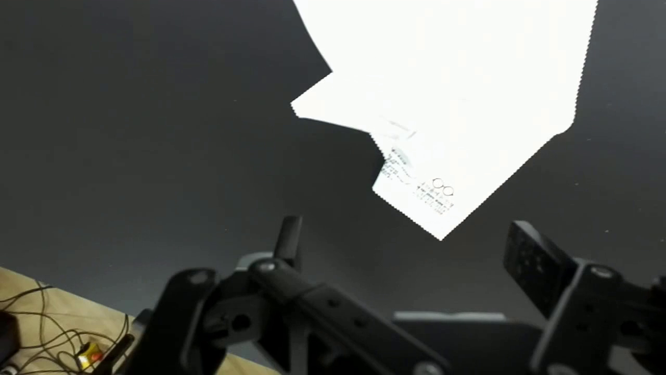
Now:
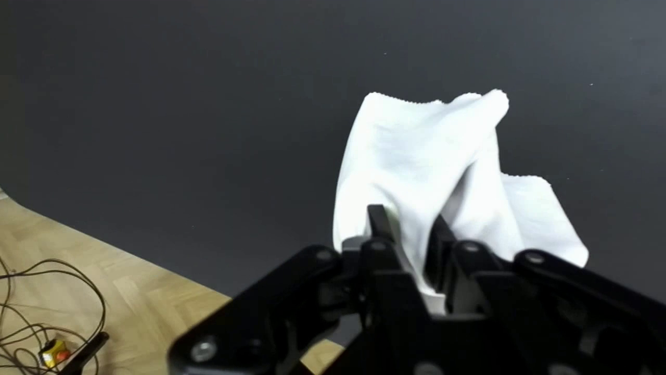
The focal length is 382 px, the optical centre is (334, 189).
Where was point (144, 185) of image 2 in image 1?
[61, 232]
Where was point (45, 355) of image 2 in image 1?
[80, 357]
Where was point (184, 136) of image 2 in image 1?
[82, 188]
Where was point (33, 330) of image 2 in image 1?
[67, 336]
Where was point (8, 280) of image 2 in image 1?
[41, 292]
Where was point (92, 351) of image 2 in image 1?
[121, 351]
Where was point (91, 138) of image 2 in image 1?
[7, 195]
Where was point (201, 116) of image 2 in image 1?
[91, 169]
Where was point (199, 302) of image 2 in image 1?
hidden
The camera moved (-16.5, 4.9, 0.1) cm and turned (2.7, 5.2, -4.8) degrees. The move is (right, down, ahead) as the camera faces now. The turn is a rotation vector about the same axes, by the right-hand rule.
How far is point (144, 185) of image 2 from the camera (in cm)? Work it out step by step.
Match in image 1: (61, 232)
Lens distortion: small
Corrected for the turn = (61, 232) rotated by (-2.7, -5.2, 4.8) degrees = (-1, 228)
Parallax in x = -1 - 144 = -145 px
Pixels from centre = -1 - 334 = -335 px
Depth = (focal length * move right - pixels from centre * move ahead) / parallax = (382 * (-16.5) - (-335) * 0.1) / (-145) = (-6303 - (-33.5)) / (-145) = -6269.5 / (-145) = 43.2 cm
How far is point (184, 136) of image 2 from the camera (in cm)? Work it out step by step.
Match in image 1: (82, 188)
Lens distortion: small
Corrected for the turn = (82, 188) rotated by (-2.7, -5.2, 4.8) degrees = (29, 183)
Parallax in x = 29 - 184 = -155 px
Pixels from centre = 29 - 334 = -305 px
Depth = (focal length * move right - pixels from centre * move ahead) / parallax = (382 * (-16.5) - (-305) * 0.1) / (-155) = (-6303 - (-30.5)) / (-155) = -6272.5 / (-155) = 40.5 cm
